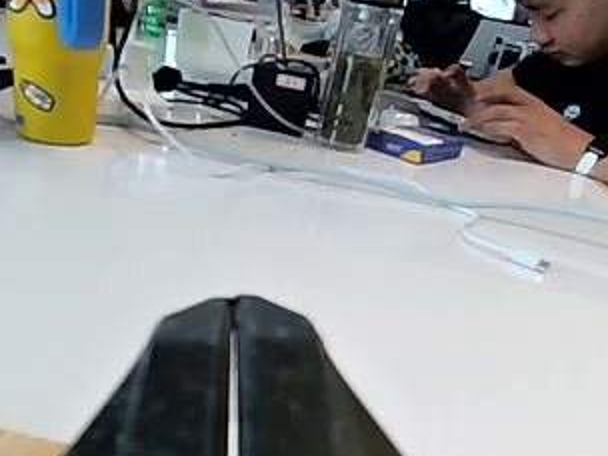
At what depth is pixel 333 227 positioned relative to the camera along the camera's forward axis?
456 millimetres

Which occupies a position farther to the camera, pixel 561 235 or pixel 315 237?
pixel 561 235

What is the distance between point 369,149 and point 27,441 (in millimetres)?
625

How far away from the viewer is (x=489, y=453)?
24.0 centimetres

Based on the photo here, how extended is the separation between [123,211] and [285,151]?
0.935ft

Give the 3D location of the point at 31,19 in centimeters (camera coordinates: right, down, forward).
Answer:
(-21.3, -16.3, 46.8)

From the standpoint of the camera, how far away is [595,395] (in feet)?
1.002

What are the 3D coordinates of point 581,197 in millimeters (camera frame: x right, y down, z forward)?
(299, -30, 724)

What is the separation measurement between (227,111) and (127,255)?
0.444 m

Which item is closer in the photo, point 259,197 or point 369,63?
point 259,197

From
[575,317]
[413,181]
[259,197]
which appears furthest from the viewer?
[413,181]

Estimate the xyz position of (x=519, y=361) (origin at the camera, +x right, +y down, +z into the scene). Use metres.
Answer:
(0.108, 0.068, 0.322)

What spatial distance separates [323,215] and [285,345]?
0.400 m

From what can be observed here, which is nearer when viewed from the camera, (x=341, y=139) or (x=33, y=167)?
(x=33, y=167)

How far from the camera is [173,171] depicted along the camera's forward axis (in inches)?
19.75

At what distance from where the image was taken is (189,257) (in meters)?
0.349

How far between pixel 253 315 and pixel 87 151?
467mm

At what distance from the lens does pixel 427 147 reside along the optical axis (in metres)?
0.722

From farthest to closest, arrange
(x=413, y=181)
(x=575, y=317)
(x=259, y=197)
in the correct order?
1. (x=413, y=181)
2. (x=259, y=197)
3. (x=575, y=317)

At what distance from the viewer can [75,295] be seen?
0.911 ft

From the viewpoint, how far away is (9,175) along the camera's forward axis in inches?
16.30

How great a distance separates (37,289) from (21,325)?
0.033 meters

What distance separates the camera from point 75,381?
0.217 meters
